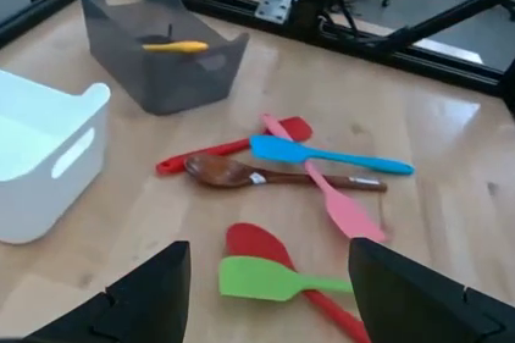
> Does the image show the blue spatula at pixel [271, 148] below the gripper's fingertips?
no
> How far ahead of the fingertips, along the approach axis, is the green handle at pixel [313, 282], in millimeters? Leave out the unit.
170
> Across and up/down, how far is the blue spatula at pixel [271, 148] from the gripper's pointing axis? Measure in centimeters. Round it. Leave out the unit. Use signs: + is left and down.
[-3, 5]
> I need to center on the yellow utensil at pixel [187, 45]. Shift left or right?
left
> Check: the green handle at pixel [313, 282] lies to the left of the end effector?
no
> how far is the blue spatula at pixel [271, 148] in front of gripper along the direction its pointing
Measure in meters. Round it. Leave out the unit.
0.30
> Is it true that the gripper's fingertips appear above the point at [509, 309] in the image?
yes
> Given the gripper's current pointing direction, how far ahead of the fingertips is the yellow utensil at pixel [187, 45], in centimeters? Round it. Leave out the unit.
32
